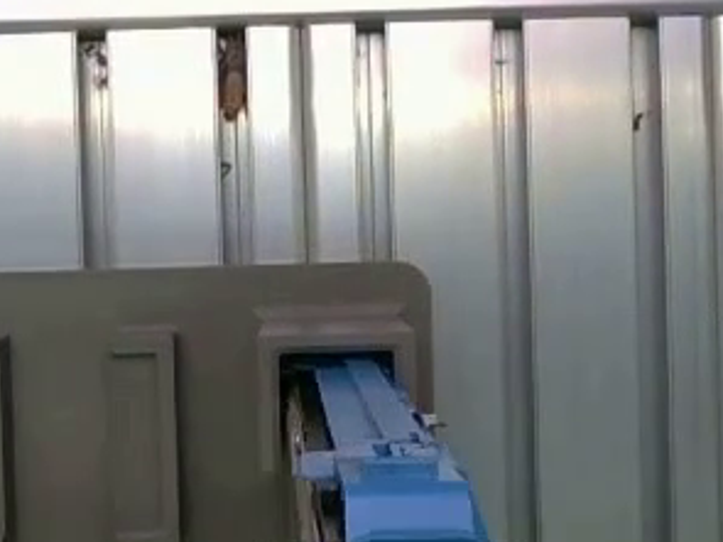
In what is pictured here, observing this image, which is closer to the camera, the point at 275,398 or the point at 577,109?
the point at 275,398

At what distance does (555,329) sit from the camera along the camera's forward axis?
11.27 inches

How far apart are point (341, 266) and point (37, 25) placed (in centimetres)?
11.1

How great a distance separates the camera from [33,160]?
0.27 m

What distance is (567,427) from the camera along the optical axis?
0.944 feet

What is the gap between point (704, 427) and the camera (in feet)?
0.95

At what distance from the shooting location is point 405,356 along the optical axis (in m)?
0.24

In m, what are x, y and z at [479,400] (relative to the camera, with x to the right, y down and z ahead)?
(0.034, 0.037, 0.285)

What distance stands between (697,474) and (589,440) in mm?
34

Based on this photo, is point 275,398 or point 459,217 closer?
point 275,398

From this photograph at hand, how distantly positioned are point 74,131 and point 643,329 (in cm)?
17.5

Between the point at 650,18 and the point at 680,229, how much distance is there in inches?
2.46

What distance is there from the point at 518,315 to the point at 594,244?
30 mm

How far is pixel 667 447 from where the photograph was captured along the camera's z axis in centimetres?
29.1

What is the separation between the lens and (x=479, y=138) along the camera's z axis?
0.28 m

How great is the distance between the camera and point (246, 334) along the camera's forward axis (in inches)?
10.62

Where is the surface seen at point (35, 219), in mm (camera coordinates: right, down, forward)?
(-93, -15, 274)

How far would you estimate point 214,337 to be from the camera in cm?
26.9

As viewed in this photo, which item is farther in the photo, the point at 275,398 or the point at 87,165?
the point at 87,165

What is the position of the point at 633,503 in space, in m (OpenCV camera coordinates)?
(0.079, 0.068, 0.290)

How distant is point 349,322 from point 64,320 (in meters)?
0.08
